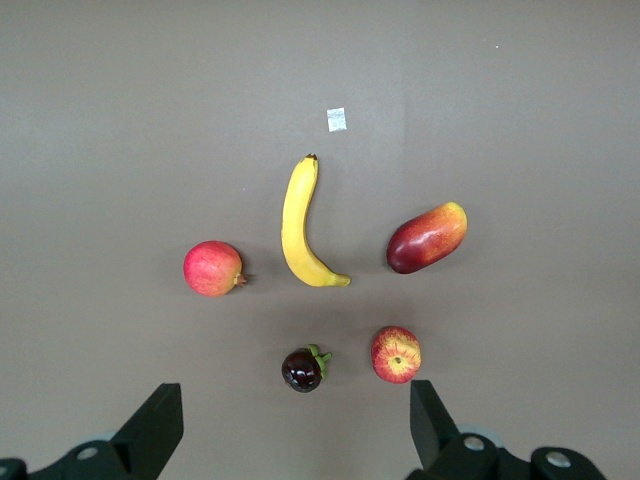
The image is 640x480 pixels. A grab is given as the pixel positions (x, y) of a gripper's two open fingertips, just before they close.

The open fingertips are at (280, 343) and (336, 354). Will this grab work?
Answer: No

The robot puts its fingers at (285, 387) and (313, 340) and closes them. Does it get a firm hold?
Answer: Yes

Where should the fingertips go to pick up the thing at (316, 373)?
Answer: [[277, 359], [332, 372]]

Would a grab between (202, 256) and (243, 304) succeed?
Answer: No

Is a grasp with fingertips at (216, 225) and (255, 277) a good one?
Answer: No

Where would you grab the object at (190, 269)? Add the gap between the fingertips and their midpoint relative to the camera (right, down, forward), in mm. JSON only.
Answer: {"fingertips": [[194, 240], [232, 293]], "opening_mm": 90, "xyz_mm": [-153, 32, 542]}

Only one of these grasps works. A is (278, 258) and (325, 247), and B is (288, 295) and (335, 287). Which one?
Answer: A

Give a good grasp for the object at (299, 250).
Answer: [[276, 235], [314, 225]]

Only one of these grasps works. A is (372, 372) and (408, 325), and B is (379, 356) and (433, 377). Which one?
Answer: A

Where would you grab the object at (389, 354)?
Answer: [[364, 358], [425, 345]]

